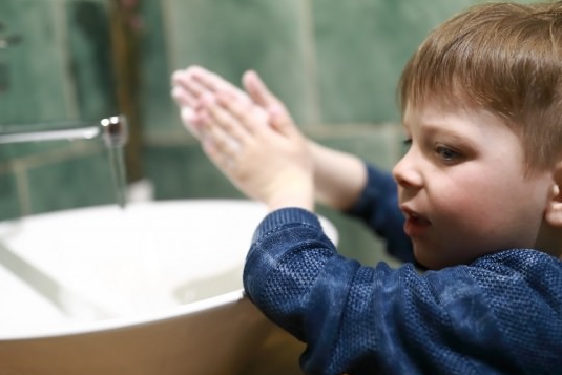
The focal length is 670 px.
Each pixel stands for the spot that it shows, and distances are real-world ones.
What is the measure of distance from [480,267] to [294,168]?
23cm

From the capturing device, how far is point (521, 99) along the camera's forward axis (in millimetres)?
522

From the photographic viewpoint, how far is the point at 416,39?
0.87 m

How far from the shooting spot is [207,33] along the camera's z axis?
1.05 metres

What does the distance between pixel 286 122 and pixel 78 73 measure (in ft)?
1.58

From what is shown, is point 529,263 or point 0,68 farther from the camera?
point 0,68

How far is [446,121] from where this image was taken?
55 cm

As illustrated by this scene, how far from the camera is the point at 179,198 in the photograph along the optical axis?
3.75 ft

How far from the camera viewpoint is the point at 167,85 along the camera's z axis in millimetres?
1101

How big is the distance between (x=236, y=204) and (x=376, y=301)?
34 cm

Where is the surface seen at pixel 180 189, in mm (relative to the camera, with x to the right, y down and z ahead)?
(-171, 3, 1133)

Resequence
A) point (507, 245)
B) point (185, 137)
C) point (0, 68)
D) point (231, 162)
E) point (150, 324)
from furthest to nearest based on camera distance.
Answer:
point (185, 137) > point (0, 68) > point (231, 162) > point (507, 245) > point (150, 324)

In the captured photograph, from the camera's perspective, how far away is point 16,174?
96cm

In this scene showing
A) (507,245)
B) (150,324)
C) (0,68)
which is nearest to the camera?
(150,324)

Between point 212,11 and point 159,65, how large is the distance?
14 cm

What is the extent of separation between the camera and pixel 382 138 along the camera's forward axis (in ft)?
3.05

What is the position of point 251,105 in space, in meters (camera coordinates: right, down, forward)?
(-0.03, -0.09, 0.74)

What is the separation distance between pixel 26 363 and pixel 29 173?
0.56 metres

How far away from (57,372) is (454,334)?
29cm

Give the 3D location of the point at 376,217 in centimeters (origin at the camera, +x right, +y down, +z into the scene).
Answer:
(12, 4, 83)

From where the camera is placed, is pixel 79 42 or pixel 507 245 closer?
pixel 507 245

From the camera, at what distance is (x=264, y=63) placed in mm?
1006
